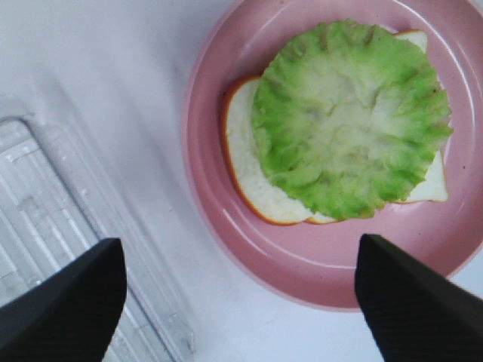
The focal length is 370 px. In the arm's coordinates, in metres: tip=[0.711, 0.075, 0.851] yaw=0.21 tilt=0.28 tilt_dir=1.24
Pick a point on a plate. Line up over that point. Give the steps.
Plate: at (304, 260)
Going straight down, the gripper lands at: (212, 197)
Error right in the image ≈ 0.063 m
Error up in the image ≈ -0.046 m
Image right, in the arm's axes = (cos(yaw), sin(yaw)) = (cos(0.21), sin(0.21)) = (0.978, 0.208)
Image up, in the arm's axes = (-sin(yaw), cos(yaw)) = (-0.208, 0.978)
Move = error right × image right + error up × image up = 0.063 × (0.978, 0.208) + (-0.046) × (-0.208, 0.978) = (0.071, -0.032) m
New position = tip + move = (0.711, 0.075) + (0.071, -0.032) = (0.782, 0.043) m
Length of the move = √(0.071² + (-0.032)²) = 0.078 m
Lined up before the move (within 0.02 m)? 0.078 ≥ 0.02, so no
